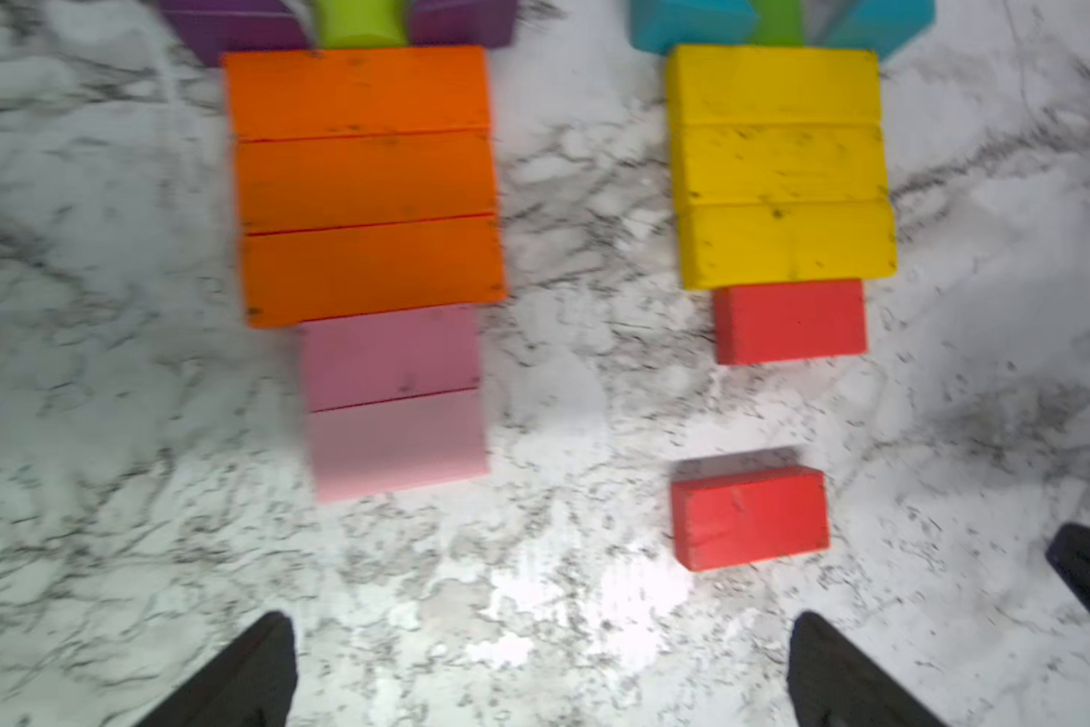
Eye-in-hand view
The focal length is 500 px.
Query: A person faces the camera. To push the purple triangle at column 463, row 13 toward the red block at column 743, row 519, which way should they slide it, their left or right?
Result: left
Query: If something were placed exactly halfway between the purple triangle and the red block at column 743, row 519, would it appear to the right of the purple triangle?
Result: yes
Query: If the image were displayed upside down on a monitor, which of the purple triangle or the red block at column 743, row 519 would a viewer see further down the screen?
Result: the purple triangle
